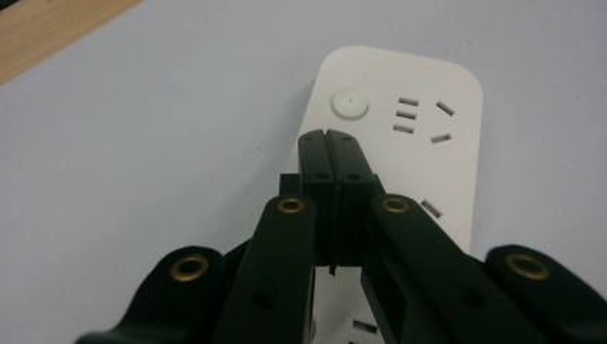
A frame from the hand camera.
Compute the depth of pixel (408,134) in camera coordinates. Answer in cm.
Depth: 12 cm.

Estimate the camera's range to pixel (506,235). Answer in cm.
Pixel (506,235) sits about 13 cm away.

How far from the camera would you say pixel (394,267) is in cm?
The camera is 6 cm from pixel (394,267).

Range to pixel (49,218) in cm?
Around 15 cm.

